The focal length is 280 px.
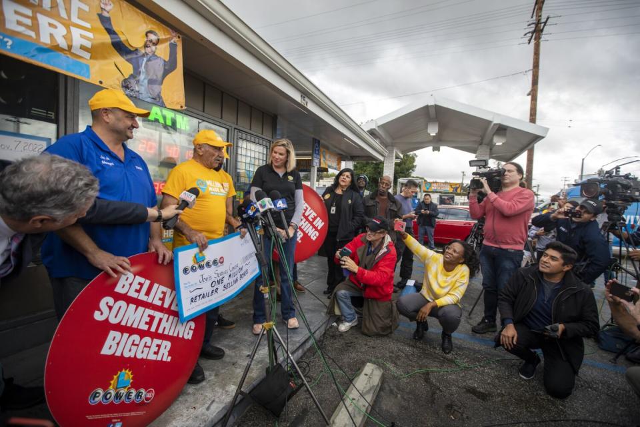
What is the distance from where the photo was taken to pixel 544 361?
8.48ft

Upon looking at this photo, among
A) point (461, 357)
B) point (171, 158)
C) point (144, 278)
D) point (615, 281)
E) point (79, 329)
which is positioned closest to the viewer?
point (79, 329)

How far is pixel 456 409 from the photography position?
216cm

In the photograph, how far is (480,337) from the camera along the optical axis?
3354 millimetres

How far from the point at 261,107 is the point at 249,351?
407 centimetres

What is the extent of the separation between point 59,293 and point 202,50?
271 centimetres

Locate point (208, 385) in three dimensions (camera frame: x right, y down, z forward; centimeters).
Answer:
(-81, 124, 205)

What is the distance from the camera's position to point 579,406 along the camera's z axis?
2254 millimetres

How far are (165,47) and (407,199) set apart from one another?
4.12 m

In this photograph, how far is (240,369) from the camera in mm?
2242

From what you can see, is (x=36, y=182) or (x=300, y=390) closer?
(x=36, y=182)

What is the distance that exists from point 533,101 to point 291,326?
15514mm

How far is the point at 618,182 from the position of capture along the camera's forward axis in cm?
339

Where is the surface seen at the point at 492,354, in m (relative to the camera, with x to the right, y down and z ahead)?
(1.81, 1.48, 2.98)

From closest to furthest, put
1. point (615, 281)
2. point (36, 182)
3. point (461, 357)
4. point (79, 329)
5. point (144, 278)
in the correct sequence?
1. point (36, 182)
2. point (79, 329)
3. point (144, 278)
4. point (615, 281)
5. point (461, 357)

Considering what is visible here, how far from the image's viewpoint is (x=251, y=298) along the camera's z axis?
3816 millimetres

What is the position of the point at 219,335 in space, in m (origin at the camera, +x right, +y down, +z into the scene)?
(-0.98, 1.18, 2.75)

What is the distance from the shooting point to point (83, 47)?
78.8 inches

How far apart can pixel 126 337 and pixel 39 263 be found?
1648 mm

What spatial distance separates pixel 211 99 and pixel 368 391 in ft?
13.6

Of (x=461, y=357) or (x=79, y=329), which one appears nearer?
(x=79, y=329)

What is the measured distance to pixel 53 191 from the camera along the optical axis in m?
1.10
